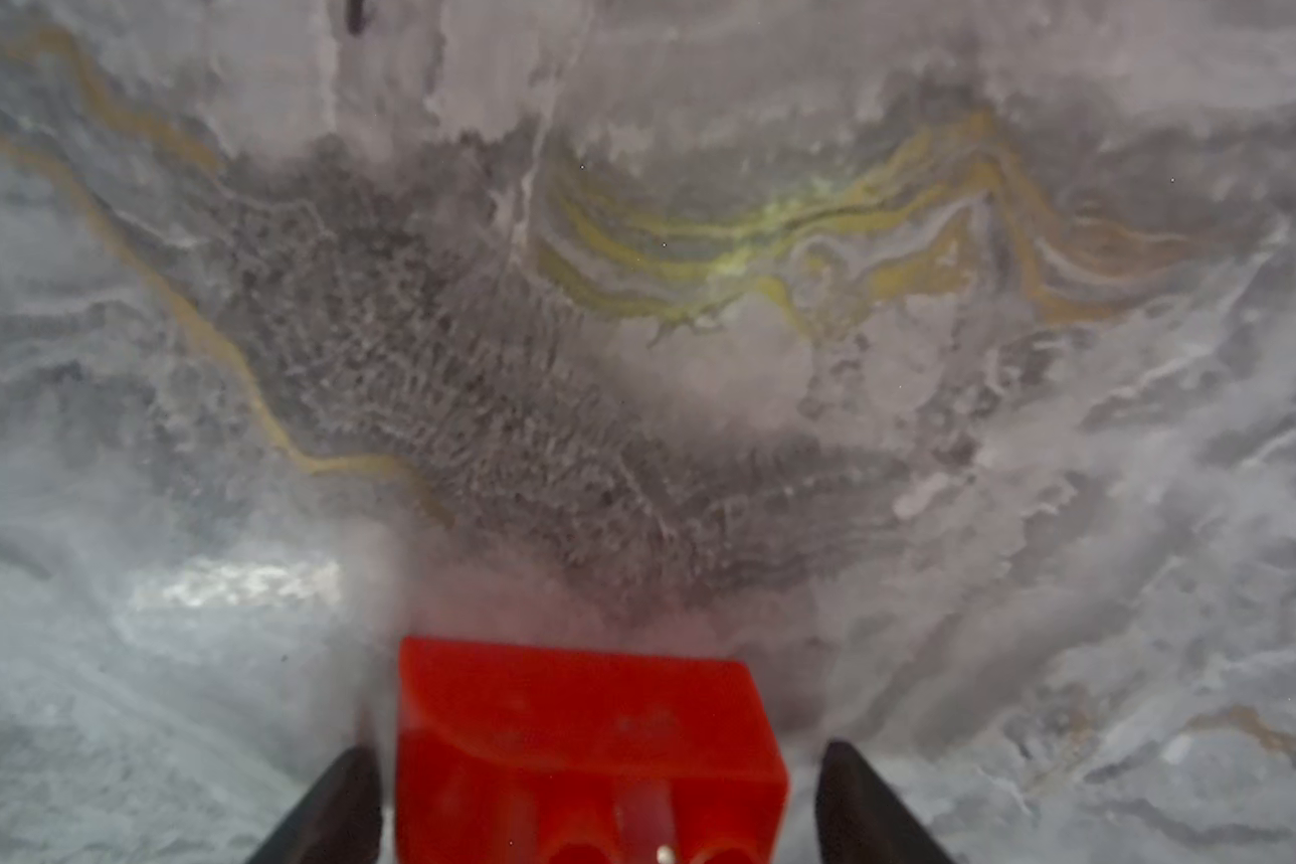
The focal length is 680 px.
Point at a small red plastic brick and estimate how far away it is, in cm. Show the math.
Pixel: (590, 792)
Edges: (395, 815), (773, 843)
Span in the image = √((773 - 395)² + (843 - 815)²) = 379 px
Actual span ≈ 4.5 cm
Depth = focal length × actual span / span in the image = 680 × 4.5 / 379 = 8.1 cm
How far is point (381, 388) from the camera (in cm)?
8.0
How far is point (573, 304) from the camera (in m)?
0.079
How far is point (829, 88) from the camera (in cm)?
7.3
